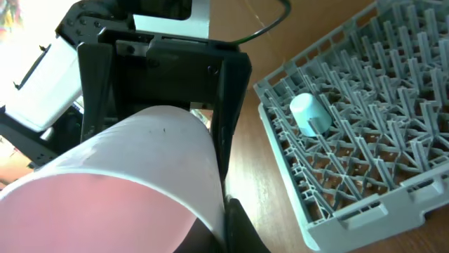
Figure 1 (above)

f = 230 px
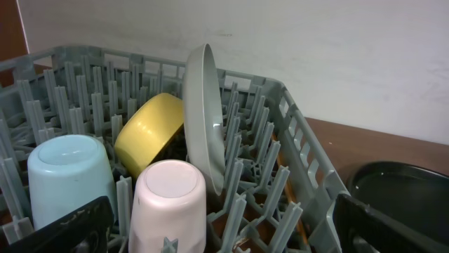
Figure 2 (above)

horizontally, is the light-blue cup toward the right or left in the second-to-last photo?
Right
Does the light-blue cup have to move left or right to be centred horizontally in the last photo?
Right
